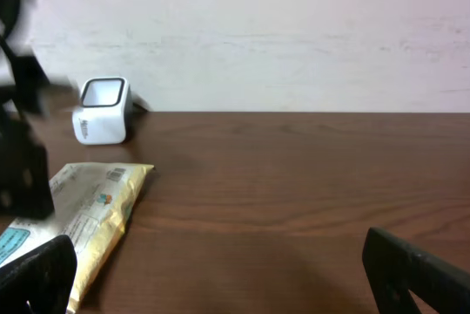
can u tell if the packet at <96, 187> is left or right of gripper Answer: I'd say left.
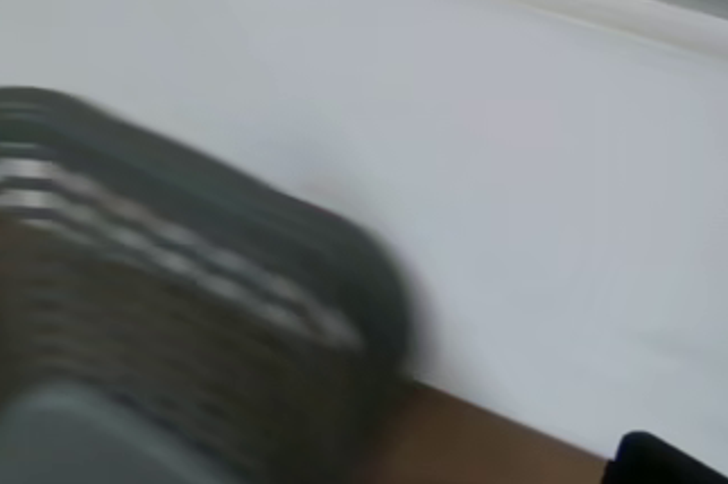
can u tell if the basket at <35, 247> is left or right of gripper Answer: I'd say left.
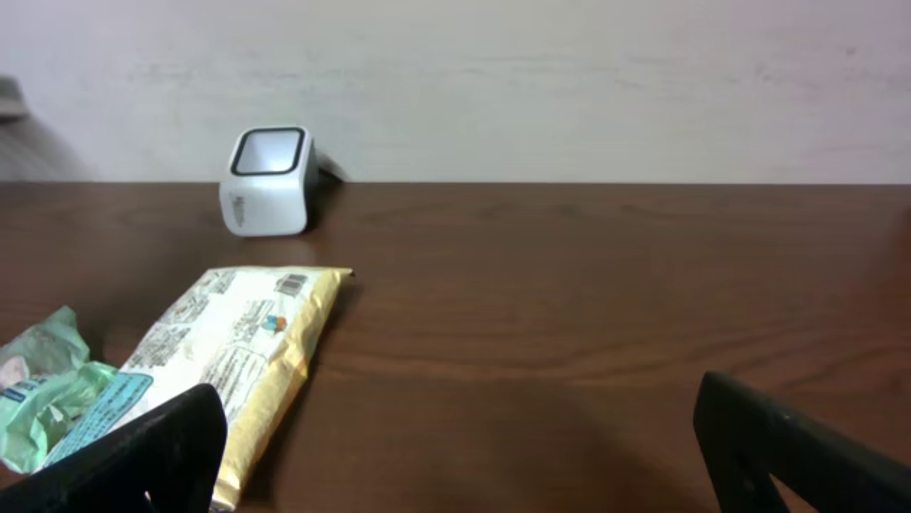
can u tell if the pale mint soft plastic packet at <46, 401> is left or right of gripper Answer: I'd say left.
